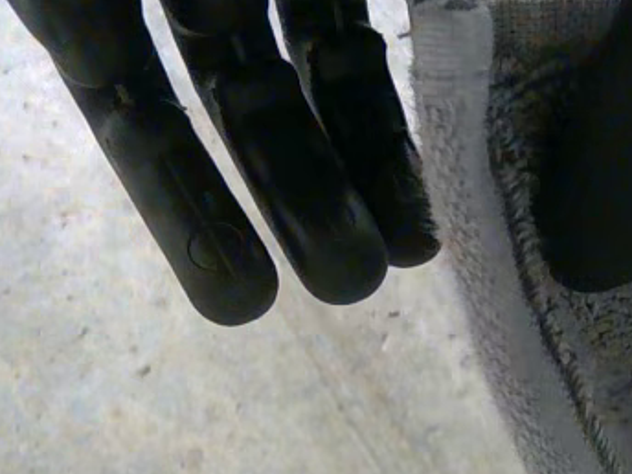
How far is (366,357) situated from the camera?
2.096 ft

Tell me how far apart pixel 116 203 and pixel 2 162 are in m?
0.104

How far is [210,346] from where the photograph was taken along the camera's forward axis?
2.077ft

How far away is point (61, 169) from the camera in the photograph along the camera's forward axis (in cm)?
69.2

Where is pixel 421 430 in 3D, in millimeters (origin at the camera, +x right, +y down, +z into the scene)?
(92, 170, 614)

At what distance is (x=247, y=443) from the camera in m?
0.600

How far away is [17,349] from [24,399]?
0.139ft

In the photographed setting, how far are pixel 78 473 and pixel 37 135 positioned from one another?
30.8 centimetres

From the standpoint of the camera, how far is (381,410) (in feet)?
2.033

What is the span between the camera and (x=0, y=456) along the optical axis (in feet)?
1.914

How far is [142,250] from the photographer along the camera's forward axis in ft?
2.181

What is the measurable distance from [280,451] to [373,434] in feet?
0.264

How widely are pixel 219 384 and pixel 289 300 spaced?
0.097 m

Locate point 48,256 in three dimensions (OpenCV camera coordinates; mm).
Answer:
(-226, 18, 657)

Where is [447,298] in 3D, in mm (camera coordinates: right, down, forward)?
(123, 58, 669)

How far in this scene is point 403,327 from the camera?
65.4 cm

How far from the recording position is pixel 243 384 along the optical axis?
62.1 centimetres

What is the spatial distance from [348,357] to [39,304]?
262mm
